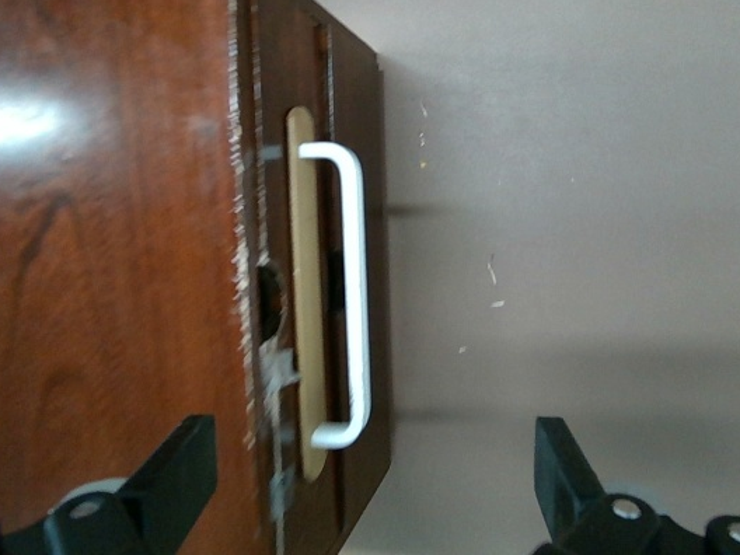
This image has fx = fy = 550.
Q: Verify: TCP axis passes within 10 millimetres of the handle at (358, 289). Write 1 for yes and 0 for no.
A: 0
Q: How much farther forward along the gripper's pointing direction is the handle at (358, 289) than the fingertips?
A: I'd say 124 millimetres.
